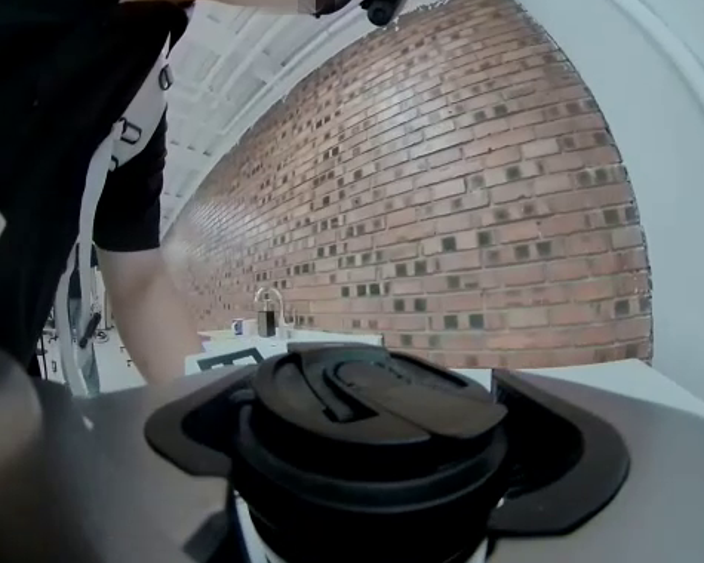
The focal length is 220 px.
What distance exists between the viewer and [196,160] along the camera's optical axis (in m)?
2.62

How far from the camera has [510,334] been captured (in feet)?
1.74

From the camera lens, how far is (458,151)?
61.6 cm

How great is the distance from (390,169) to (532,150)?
493 mm

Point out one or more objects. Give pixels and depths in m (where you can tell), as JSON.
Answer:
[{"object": "brick wall", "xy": [485, 185], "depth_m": 0.571}, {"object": "lid", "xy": [372, 420]}]

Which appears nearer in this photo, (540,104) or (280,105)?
(540,104)

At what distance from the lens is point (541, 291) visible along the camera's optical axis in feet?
1.58

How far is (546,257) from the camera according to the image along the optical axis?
0.47 m

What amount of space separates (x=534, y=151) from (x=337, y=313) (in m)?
0.91

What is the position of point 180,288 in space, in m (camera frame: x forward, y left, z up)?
(2.893, 2.522, -0.131)

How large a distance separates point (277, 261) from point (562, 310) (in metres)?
1.24

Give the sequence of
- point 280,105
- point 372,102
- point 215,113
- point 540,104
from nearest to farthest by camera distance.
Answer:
point 540,104 → point 372,102 → point 280,105 → point 215,113

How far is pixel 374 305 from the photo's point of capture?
81.7 cm

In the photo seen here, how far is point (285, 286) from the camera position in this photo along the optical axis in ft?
3.81

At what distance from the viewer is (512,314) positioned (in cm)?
53.1

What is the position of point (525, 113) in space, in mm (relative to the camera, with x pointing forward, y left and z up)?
(469, -536, 522)

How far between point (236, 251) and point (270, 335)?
0.82m

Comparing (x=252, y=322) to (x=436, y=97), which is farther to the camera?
(x=252, y=322)
